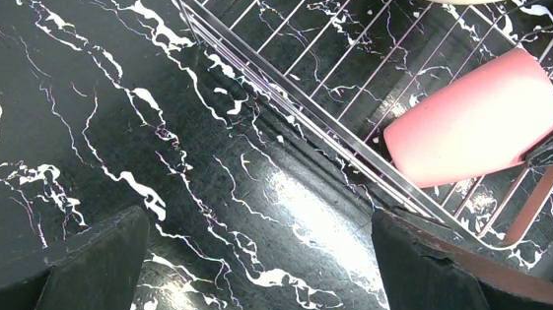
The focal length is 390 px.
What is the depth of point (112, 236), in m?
0.115
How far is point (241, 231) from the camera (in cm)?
33.2
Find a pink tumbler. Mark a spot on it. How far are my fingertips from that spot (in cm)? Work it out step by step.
Where the fingertips would meet: at (261, 219), depth ≈ 14.9 cm
Pink tumbler: at (474, 129), depth ≈ 26.3 cm
Ahead = object depth − fingertip depth = 26.3 − 14.9 = 11.4 cm
Right of the fingertips ≈ 14.5 cm
Down from the fingertips ≈ -4.7 cm
Total distance = √(ahead² + right² + down²) = √(11.4² + 14.5² + (-4.7)²) = 19.0 cm
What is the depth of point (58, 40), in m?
0.327
